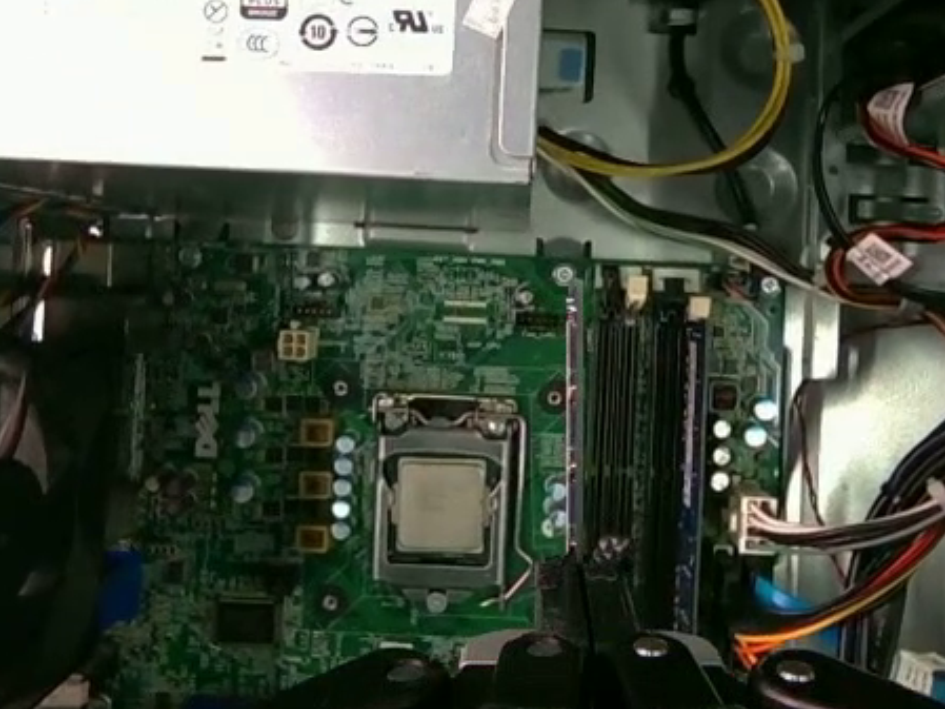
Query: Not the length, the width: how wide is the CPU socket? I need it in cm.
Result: about 4.8 cm
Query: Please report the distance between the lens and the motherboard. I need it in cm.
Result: about 29.3 cm
